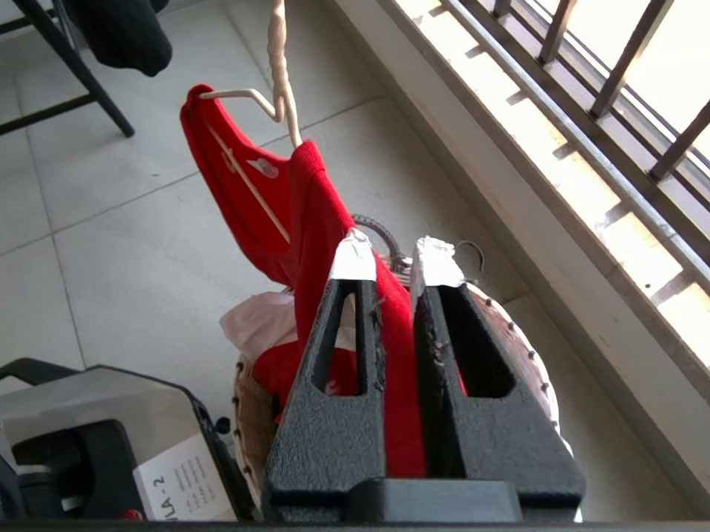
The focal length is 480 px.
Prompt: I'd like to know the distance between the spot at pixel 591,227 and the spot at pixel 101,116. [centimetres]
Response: 117.6 cm

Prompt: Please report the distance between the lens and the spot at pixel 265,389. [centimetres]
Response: 57.8 cm

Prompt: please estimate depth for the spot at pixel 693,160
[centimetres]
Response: 61.5 cm

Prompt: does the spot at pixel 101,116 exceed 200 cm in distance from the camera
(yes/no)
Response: no

